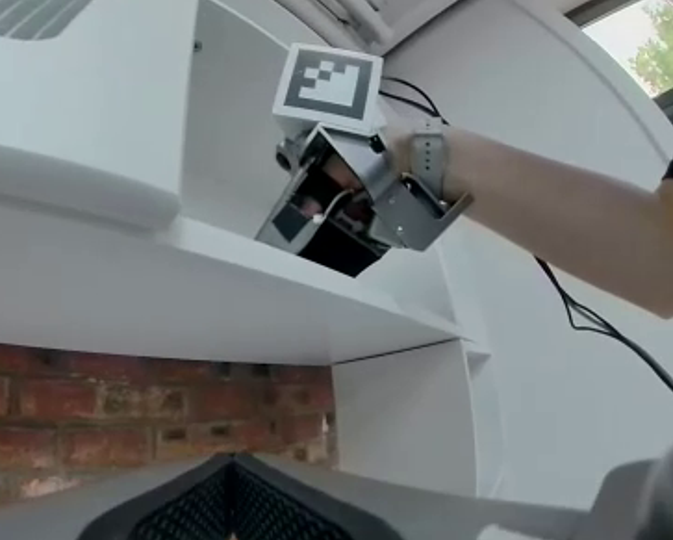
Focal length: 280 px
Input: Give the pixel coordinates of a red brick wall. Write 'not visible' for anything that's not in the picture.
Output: (75, 425)
